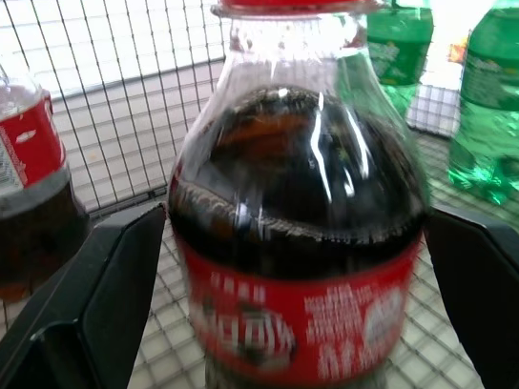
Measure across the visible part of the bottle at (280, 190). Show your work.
Physical span: about 6.0 cm
Edges: (169, 190), (428, 190)
Apparent span = 428 - 169 = 259 px
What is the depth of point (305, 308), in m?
0.07
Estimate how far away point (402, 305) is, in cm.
9.2
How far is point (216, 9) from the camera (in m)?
0.07
